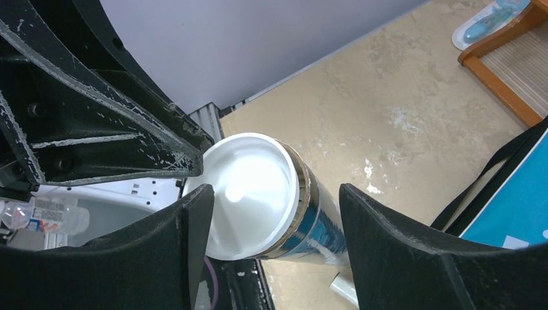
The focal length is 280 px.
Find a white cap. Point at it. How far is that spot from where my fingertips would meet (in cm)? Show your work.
Where the fingertips would meet: at (276, 188), depth ≈ 15.0 cm
White cap: at (250, 174), depth ≈ 15.3 cm
Forward = object depth - fingertip depth = 15.3 - 15.0 = 0.3 cm
Right of the fingertips ≈ -1.4 cm
Down from the fingertips ≈ -0.7 cm
Distance = √(forward² + right² + down²) = √(0.3² + (-1.4)² + (-0.7)²) = 1.6 cm
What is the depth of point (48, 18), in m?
0.142
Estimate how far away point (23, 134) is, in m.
0.129
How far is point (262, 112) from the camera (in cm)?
66.7
